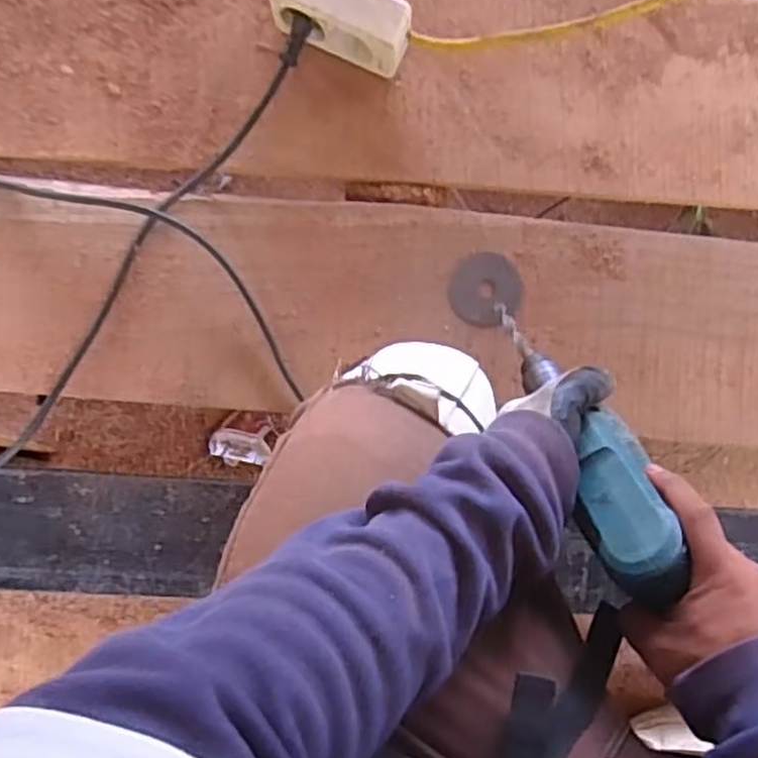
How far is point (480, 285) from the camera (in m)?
0.643
